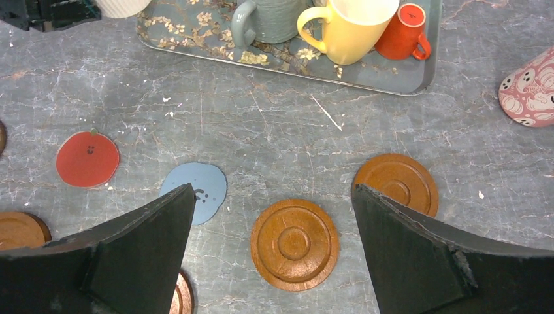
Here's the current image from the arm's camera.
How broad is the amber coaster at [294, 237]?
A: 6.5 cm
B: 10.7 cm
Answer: B
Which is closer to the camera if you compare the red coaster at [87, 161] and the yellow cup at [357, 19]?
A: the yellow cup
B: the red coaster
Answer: A
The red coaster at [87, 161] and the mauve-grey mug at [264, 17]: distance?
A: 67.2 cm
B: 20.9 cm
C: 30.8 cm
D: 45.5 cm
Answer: C
